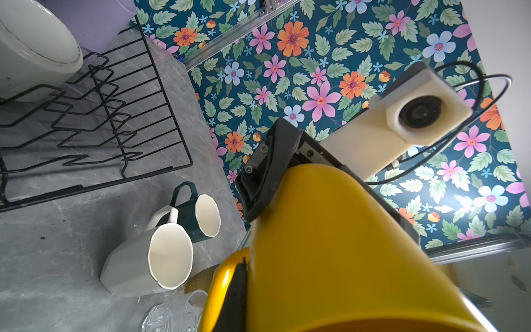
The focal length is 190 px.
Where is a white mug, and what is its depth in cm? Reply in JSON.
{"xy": [148, 266], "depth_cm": 22.7}
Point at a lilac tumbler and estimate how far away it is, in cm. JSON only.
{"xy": [94, 20], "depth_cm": 27.1}
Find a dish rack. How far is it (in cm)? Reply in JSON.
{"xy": [98, 137], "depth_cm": 33.5}
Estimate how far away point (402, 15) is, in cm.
62.4
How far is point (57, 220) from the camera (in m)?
0.248
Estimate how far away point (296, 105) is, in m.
0.738
